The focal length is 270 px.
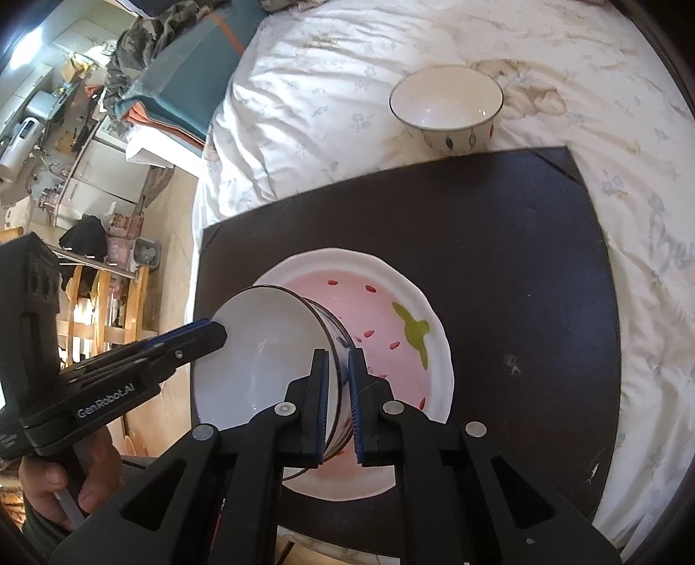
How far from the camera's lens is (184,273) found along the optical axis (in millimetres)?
1197

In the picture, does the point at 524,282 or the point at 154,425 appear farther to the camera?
the point at 154,425

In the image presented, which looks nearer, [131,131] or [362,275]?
[362,275]

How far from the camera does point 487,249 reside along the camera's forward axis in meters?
0.19

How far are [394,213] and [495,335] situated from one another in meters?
0.14

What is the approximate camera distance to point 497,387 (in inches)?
6.55

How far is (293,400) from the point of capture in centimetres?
8.9

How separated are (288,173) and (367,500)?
0.37m

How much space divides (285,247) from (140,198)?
252.5 cm

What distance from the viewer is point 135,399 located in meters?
0.09

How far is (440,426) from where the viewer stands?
0.236 feet

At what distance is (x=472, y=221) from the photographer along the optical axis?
201 millimetres

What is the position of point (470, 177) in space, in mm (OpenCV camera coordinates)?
(122, -102, 207)

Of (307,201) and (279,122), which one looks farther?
(279,122)

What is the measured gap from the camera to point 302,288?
22.5cm

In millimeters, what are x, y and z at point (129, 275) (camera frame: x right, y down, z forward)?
(-1144, -75, 1154)

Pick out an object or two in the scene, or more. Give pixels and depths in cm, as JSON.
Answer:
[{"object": "mat", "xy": [521, 261], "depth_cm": 17.5}, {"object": "bowl", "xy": [261, 361], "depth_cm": 16.6}, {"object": "bedsheet", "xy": [326, 87], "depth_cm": 32.1}, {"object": "plate", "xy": [391, 313], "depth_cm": 19.1}]

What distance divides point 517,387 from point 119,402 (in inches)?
9.57
